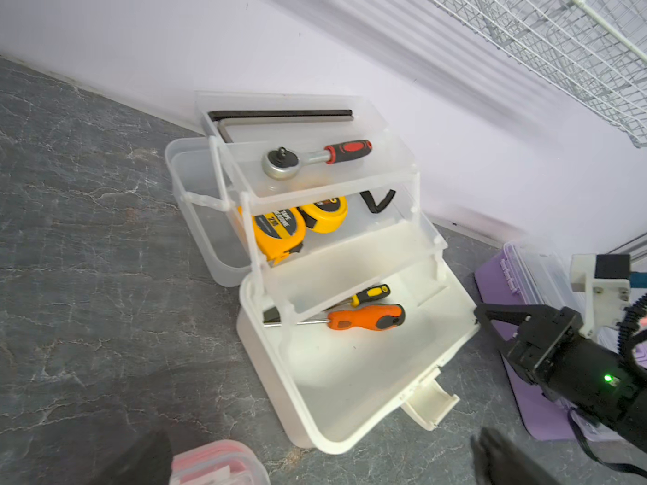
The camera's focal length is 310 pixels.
Please estimate the fingertips' distance from the handle located at x=346, y=150. Write numbers in words.
two hundred seventy-five millimetres
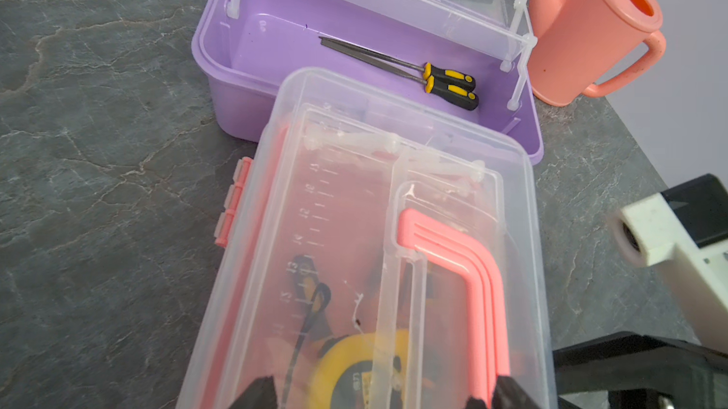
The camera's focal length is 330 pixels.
Please estimate the fingertips' distance from the purple toolbox located at x=250, y=50. Write numbers in words.
three hundred one millimetres
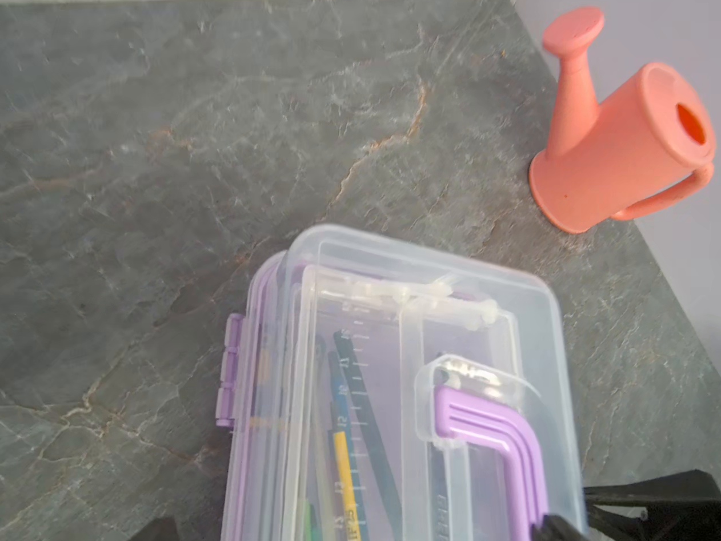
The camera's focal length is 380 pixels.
Please estimate the fingertips' distance from the watering can located at x=631, y=144. Write numbers in words.
three hundred eighty millimetres
